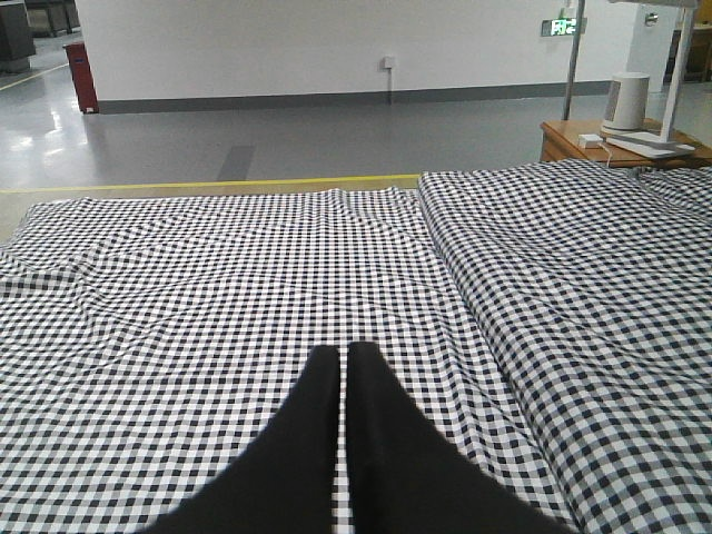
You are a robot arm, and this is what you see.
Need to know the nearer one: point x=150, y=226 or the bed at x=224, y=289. When point x=150, y=226 and the bed at x=224, y=289 are compared by distance to the camera, the closer is the bed at x=224, y=289.
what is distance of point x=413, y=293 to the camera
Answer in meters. Point x=413, y=293 sits 1.010 m from the camera.
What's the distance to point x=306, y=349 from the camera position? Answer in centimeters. In camera coordinates, point x=306, y=349 has a depth of 87.1 cm.
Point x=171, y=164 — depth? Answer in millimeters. Point x=171, y=164 lies at roughly 3434 mm from the camera.
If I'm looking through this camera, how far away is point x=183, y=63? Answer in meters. From where the picture was taken, point x=183, y=63 is about 4.499 m away.
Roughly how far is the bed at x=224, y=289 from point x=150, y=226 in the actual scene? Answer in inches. A string stretched from the bed at x=224, y=289 to point x=150, y=226 would measure 15.0 in.
